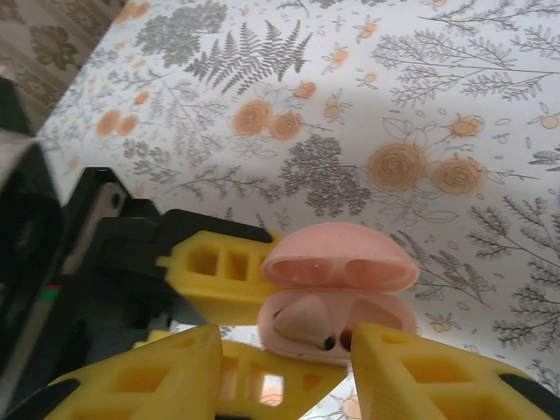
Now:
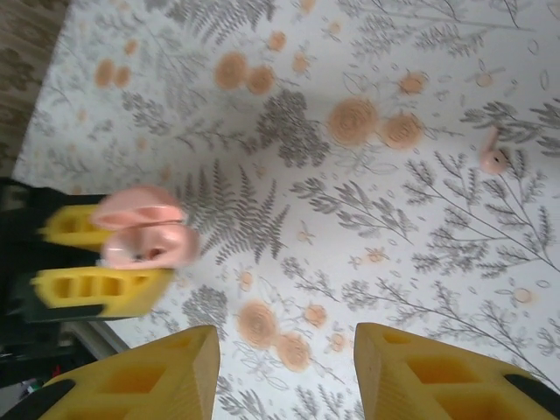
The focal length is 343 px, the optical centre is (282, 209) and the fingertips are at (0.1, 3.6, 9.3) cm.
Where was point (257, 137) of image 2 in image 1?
[281, 184]
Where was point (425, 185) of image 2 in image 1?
[497, 235]
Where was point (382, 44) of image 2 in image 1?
[425, 90]
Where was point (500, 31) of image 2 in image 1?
[556, 77]
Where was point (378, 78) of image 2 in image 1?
[424, 122]
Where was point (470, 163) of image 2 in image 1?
[551, 208]
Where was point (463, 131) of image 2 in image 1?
[536, 174]
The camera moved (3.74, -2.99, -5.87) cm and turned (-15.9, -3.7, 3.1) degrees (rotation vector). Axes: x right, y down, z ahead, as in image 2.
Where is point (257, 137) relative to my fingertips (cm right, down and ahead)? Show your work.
In image 1: (281, 184)
Lens distortion: small
Corrected for the turn = (281, 184) rotated by (15.9, 3.7, -3.1) degrees = (300, 83)
Shift in y = 83 - 137 = -54 px
Pixels from centre = 83 - 209 = -126 px
Depth = (focal length · move down - pixels from centre · move ahead) / shift = (343 · (-2.99) - (-126) · (-5.87)) / (-54) = (-1025.57 - 739.62) / (-54) = -1765.19 / (-54) = 32.7 cm
Right of the camera = (x - centre x) · depth / focal length = (257 - 282) · 32.7 / 343 = -2.4 cm
Down from the camera = (y - centre y) · depth / focal length = (137 - 209) · 32.7 / 343 = -6.9 cm
From the fingertips = (right, down, depth) - fingertips = (-2.4, -6.9, 32.7) - (0.1, 3.6, 9.3) = (-2.5, -10.5, 23.4) cm
Between the fingers? no
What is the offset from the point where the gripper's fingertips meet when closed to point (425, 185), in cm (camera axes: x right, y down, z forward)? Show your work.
In image 1: (497, 235)
Lens distortion: small
Corrected for the turn = (497, 235) rotated by (15.9, 3.7, -3.1) degrees = (533, 125)
Shift in x = 533 - 425 = 108 px
Pixels from centre = 533 - 282 = 251 px
Depth = (focal length · move right - pixels from centre · move ahead) / shift = (343 · 3.74 - 251 · (-5.87)) / 108 = (1282.82 - (-1473.37)) / 108 = 2756.19 / 108 = 25.5 cm
Right of the camera = (x - centre x) · depth / focal length = (425 - 282) · 25.5 / 343 = 10.6 cm
Down from the camera = (y - centre y) · depth / focal length = (185 - 209) · 25.5 / 343 = -1.8 cm
From the fingertips = (right, down, depth) - fingertips = (10.6, -1.8, 25.5) - (0.1, 3.6, 9.3) = (10.5, -5.4, 16.2) cm
Between the fingers? no
